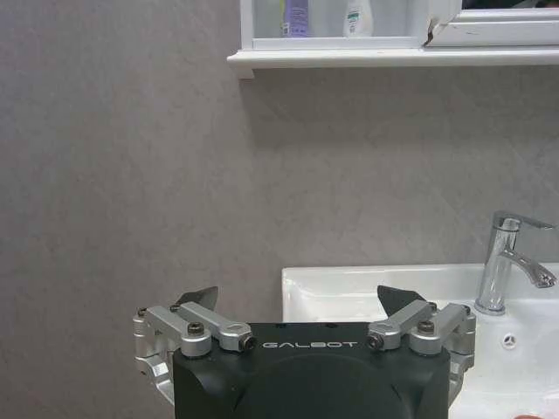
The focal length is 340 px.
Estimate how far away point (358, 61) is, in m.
0.510
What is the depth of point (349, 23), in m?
0.544
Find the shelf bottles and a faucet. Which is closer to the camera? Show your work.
Shelf bottles: pixel (296, 16), depth ≈ 53.0 cm
Faucet: pixel (502, 263), depth ≈ 61.1 cm
Depths: 53.0 < 61.1
Closer: shelf bottles
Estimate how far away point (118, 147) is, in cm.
65.5
